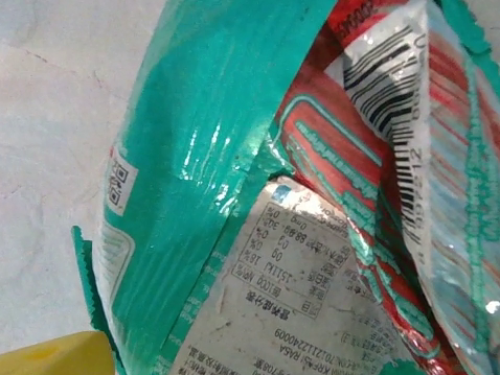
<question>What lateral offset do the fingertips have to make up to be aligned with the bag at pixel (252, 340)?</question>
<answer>I need to move sideways to line up with the bag at pixel (252, 340), and the move is 1.2 cm left.</answer>
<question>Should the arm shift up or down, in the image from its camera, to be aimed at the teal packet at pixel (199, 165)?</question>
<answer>For the jaws to point directly at the teal packet at pixel (199, 165), the camera frame direction is up.</answer>
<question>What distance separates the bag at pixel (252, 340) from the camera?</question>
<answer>Looking through the camera, the bag at pixel (252, 340) is about 8.4 cm away.</answer>
